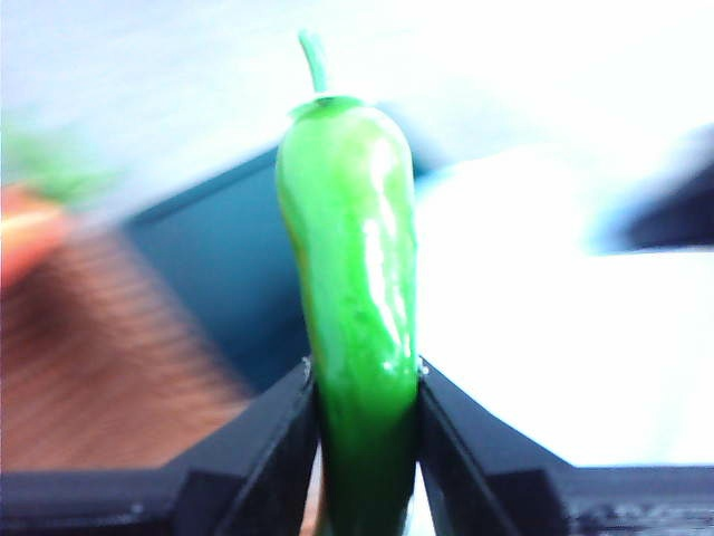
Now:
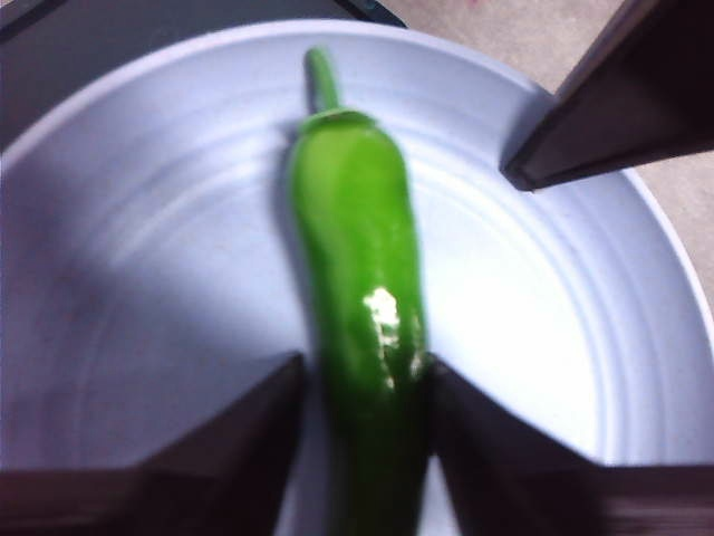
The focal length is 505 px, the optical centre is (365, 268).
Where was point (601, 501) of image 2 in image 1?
on the gripper
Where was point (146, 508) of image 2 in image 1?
on the gripper
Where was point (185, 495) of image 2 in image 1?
on the gripper
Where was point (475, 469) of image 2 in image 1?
on the gripper
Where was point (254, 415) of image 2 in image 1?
on the gripper
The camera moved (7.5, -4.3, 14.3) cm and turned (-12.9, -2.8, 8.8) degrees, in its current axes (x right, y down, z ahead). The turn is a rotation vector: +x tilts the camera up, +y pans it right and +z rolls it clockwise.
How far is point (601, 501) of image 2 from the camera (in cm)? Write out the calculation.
Same point in image 1: it moves with the camera, so can't triangulate
Estimated depth ≈ 6.9 cm
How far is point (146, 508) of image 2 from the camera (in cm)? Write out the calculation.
Same point in image 1: it moves with the camera, so can't triangulate
Estimated depth ≈ 7.2 cm
